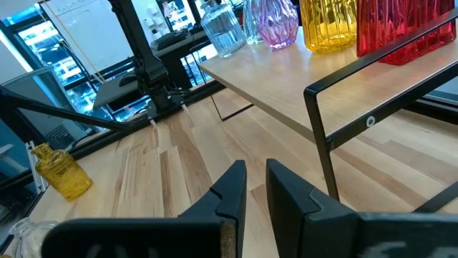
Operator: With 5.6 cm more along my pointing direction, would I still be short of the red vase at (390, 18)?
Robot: Yes.
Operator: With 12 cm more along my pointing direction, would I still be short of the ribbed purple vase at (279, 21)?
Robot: Yes.
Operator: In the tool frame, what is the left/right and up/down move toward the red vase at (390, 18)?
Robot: 11.7 cm to the right, 7.5 cm up.
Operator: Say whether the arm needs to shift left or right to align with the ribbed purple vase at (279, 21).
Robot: Right.
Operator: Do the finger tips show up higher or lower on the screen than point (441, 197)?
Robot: Higher.
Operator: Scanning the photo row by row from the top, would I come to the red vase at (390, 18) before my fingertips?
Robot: Yes.
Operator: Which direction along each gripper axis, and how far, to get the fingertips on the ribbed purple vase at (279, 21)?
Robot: 5.7 cm to the right, 8.5 cm up, 28.1 cm forward.
